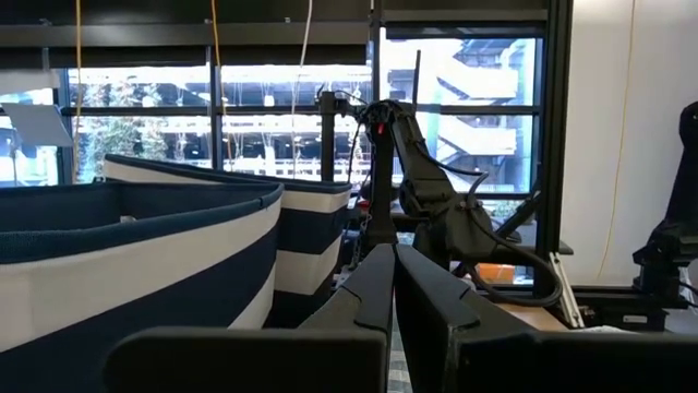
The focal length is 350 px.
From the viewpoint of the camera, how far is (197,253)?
219 millimetres

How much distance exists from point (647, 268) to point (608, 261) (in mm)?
2264

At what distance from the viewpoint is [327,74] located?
110.74 inches

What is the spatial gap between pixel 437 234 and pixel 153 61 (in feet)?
9.515

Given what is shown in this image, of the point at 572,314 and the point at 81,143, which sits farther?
the point at 81,143

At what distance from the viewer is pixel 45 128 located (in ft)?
8.767

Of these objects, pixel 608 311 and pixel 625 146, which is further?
pixel 625 146

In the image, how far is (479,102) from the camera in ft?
9.726

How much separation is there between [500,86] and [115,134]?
128.50 inches

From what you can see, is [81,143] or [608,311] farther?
[81,143]

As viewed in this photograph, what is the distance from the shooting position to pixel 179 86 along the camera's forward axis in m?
2.881

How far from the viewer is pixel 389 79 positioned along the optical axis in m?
2.834

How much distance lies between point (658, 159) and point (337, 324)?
3.320 m

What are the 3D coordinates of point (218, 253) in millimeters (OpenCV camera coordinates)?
(-93, 38, 246)

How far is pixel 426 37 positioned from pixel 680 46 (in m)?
1.759

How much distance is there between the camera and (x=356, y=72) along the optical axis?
9.169 ft

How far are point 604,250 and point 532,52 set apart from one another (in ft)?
5.479

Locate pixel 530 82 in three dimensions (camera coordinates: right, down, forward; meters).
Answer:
(1.496, -0.985, 2.941)

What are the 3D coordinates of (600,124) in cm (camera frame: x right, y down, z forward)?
(180.0, -54.3, 253.6)

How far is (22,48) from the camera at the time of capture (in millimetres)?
2555

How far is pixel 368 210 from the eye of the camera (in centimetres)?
73.9
